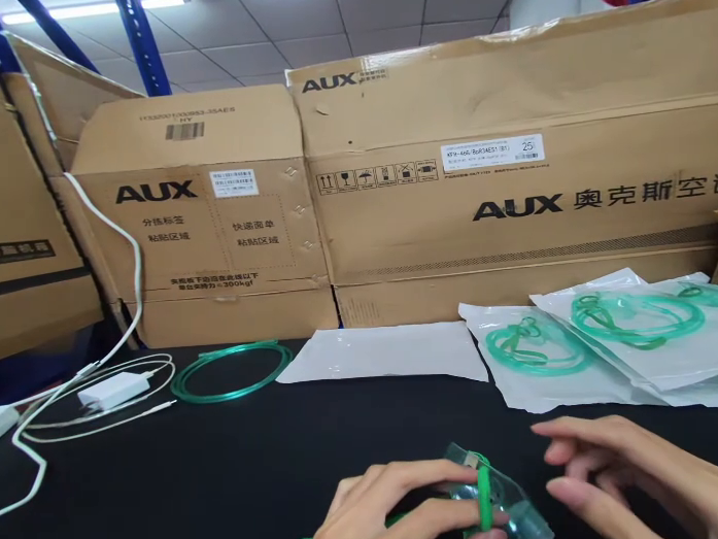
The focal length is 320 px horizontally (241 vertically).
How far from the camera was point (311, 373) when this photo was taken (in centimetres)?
41.5

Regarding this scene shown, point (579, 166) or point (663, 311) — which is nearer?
point (663, 311)

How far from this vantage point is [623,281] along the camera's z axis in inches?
18.06

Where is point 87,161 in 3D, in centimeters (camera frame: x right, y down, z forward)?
(-40.9, -21.8, 53.8)

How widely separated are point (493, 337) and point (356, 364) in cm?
19.6

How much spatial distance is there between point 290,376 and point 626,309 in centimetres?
45.3

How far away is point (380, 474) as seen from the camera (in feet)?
0.65

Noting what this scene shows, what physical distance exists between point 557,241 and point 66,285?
0.77 meters

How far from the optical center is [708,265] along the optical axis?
458 mm

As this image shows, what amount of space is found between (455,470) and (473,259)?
35.1 centimetres

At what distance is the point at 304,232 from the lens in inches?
20.41

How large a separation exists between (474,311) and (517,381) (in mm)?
179

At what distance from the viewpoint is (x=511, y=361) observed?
38.8 centimetres

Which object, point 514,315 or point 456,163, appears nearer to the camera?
point 456,163

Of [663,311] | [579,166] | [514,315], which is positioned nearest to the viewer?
[663,311]

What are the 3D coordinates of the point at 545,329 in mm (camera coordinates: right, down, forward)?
(268, 113, 440)

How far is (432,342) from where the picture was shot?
18.40 inches

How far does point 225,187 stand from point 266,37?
2.55 metres

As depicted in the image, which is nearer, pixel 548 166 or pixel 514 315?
pixel 548 166

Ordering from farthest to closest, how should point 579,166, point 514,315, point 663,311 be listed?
point 514,315 > point 579,166 > point 663,311

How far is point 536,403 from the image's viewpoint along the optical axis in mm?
307

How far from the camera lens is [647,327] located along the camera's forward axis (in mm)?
361

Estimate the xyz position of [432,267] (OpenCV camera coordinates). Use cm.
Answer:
(11.5, -0.5, 49.2)
